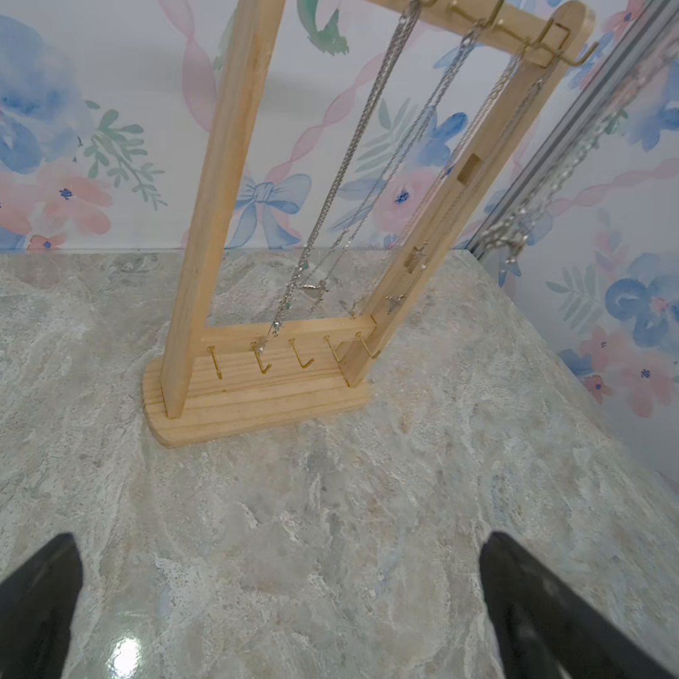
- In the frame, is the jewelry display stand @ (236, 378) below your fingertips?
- No
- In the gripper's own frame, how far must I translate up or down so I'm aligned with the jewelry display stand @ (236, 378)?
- Down by 0.169 meters
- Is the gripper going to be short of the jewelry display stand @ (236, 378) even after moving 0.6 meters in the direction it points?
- No
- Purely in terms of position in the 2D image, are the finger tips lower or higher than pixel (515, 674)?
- Higher
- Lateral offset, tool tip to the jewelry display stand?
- Left by 0.049 meters
